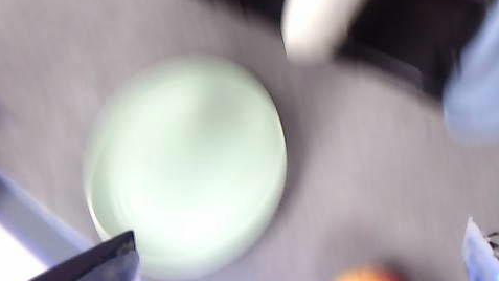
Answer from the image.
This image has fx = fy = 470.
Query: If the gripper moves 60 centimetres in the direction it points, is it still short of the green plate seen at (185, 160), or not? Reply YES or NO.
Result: NO.
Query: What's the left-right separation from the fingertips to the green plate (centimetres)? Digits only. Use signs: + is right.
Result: -11.5
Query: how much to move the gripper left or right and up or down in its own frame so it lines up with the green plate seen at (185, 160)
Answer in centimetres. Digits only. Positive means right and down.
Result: (-11.5, 9.8)
